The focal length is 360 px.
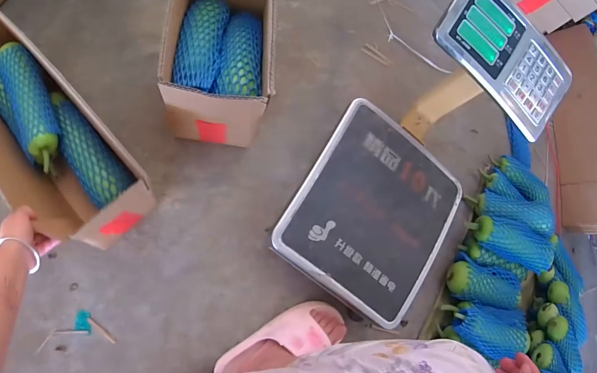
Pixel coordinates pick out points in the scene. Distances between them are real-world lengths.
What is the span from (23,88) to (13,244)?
1.032ft

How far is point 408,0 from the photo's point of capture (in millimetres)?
908

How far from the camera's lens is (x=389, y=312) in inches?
24.38

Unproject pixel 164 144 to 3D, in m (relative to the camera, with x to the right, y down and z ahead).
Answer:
(-0.246, -0.082, 0.642)

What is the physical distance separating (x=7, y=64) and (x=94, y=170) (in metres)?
0.283

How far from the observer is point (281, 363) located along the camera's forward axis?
1.820 feet

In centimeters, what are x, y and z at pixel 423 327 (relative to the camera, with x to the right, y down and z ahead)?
(29.5, 28.7, 72.4)

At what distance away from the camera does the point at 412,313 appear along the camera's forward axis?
2.336ft

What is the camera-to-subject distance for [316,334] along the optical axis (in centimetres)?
60.6

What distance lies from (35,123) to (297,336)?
1.895ft

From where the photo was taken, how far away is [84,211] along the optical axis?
56.6 cm

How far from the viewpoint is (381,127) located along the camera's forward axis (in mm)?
678

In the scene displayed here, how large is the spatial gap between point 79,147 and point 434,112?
68.2cm

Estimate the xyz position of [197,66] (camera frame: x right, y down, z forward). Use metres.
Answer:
(-0.137, -0.179, 0.496)

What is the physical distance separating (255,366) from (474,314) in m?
0.453

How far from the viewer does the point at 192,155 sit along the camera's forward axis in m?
0.646

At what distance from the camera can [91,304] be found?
54.9 centimetres
